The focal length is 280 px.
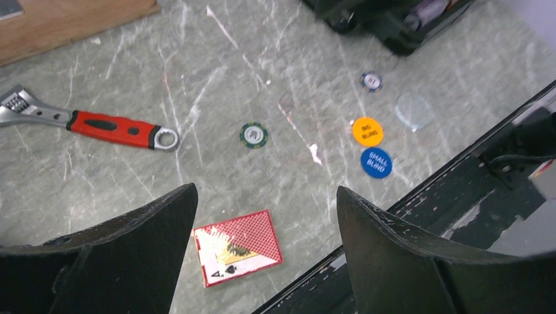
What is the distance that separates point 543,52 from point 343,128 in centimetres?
50.7

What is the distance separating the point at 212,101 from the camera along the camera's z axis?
40.9 centimetres

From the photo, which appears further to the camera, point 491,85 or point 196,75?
point 491,85

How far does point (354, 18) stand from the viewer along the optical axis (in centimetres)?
47.9

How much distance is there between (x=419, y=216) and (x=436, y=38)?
1.184ft

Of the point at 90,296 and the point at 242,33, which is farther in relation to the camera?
the point at 242,33

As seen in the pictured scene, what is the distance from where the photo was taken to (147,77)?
1.329 ft

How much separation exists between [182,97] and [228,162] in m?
0.118

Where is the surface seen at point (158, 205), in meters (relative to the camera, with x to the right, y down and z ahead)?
(-0.046, 0.018, 0.109)

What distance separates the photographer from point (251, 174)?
38.0cm

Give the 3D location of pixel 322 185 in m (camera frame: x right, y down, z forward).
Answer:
(0.063, 0.037, 0.392)

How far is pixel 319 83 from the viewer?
1.489ft

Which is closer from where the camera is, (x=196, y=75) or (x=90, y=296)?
(x=90, y=296)

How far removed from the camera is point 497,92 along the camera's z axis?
51.6 centimetres

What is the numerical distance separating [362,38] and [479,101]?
23.7 cm

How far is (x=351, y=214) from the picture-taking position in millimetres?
118

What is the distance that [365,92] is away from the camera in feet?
1.520
